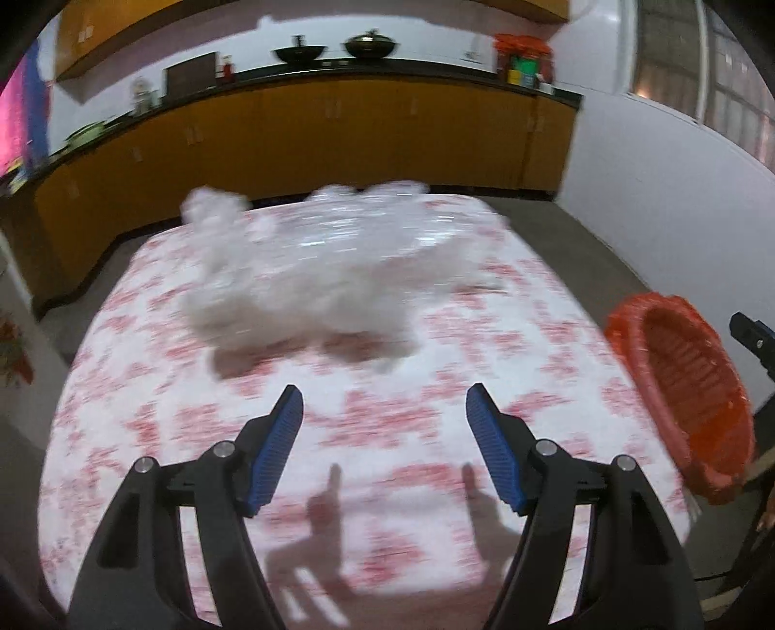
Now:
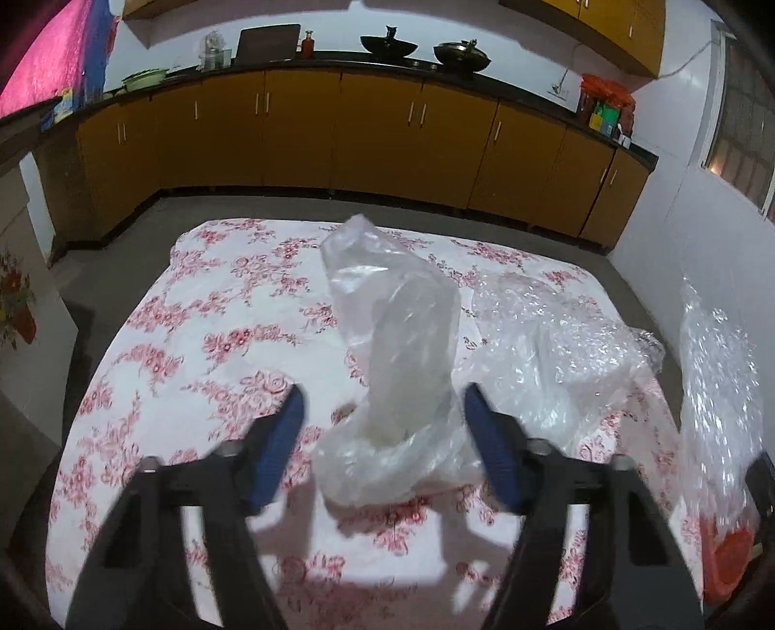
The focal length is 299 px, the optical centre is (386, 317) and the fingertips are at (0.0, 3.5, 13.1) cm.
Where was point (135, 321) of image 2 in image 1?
[93, 336]
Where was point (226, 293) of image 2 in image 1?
[172, 297]
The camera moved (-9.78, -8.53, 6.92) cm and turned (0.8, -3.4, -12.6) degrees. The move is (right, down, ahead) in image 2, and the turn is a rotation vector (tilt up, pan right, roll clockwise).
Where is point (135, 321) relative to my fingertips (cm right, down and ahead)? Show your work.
In image 1: (93, 336)
Lens distortion: too large to triangulate
Depth ≈ 19.4 cm
Right of the camera ≈ -22.2 cm
Down from the camera ≈ 0.3 cm
Offset = (right, down, depth) − fingertips = (-22.2, 0.3, 19.4) − (0.0, 3.5, 13.1) = (-22.2, -3.2, 6.3) cm
Would the fingertips close on that exact spot? no
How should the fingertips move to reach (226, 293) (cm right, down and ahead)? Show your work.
In image 1: (172, 297)
Lens distortion: too large to triangulate
Depth ≈ 23.4 cm
Right of the camera ≈ -14.0 cm
Down from the camera ≈ -2.1 cm
Offset = (right, down, depth) − fingertips = (-14.0, -2.1, 23.4) − (0.0, 3.5, 13.1) = (-14.0, -5.6, 10.3) cm
Would the fingertips close on that exact spot? no
